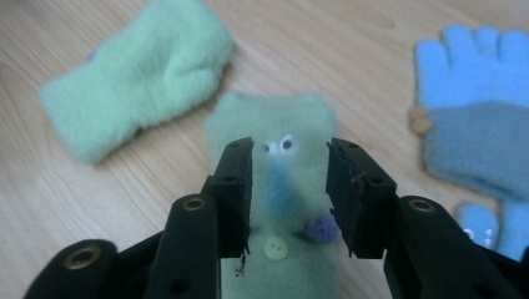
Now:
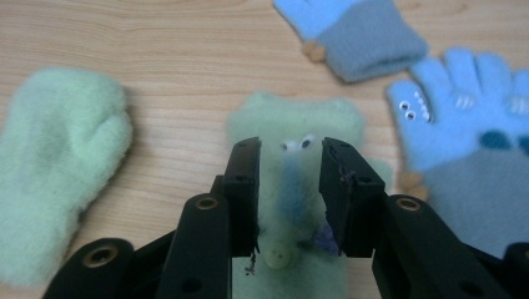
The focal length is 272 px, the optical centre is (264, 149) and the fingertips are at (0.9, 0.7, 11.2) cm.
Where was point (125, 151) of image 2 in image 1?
[200, 102]
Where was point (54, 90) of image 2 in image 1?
[180, 17]
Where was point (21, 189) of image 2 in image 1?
[112, 84]
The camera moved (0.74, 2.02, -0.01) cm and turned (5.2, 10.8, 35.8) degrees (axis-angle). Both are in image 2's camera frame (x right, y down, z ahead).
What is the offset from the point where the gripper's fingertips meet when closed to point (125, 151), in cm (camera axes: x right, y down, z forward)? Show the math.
Same point in image 1: (200, 102)
Lens distortion: small
With the camera's turn undone = (200, 102) rotated by (-5.2, -10.8, -35.8) degrees = (137, 189)
Shift in y = 189 - 151 = 38 px
Pixels from centre = 189 - 149 = 40 px
Depth = (focal length · move down - pixels from centre · move ahead) / shift = (272 · 2.02 - 40 · (-0.01)) / 38 = (549.44 - (-0.4)) / 38 = 549.84 / 38 = 14.5 cm
Right of the camera = (x - centre x) · depth / focal length = (125 - 264) · 14.5 / 272 = -7.4 cm
Down from the camera = (y - centre y) · depth / focal length = (151 - 149) · 14.5 / 272 = 0.1 cm
Offset = (right, down, depth) - fingertips = (-7.4, 0.1, 14.5) - (0.9, 0.7, 11.2) = (-8.3, -0.6, 3.3) cm
Would closing now pinch that exact spot? no
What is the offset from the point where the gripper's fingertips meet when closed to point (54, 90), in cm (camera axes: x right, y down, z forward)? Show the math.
Same point in image 1: (180, 17)
Lens distortion: small
With the camera's turn undone = (180, 17) rotated by (-5.2, -10.8, -35.8) degrees = (65, 127)
Shift in y = 127 - 90 = 37 px
Pixels from centre = 127 - 149 = -22 px
Depth = (focal length · move down - pixels from centre · move ahead) / shift = (272 · 2.02 - (-22) · (-0.01)) / 37 = (549.44 - 0.22) / 37 = 549.22 / 37 = 14.8 cm
Right of the camera = (x - centre x) · depth / focal length = (54 - 264) · 14.8 / 272 = -11.4 cm
Down from the camera = (y - centre y) · depth / focal length = (90 - 149) · 14.8 / 272 = -3.2 cm
Offset = (right, down, depth) - fingertips = (-11.4, -3.2, 14.8) - (0.9, 0.7, 11.2) = (-12.3, -3.9, 3.6) cm
Would closing now pinch that exact spot? no
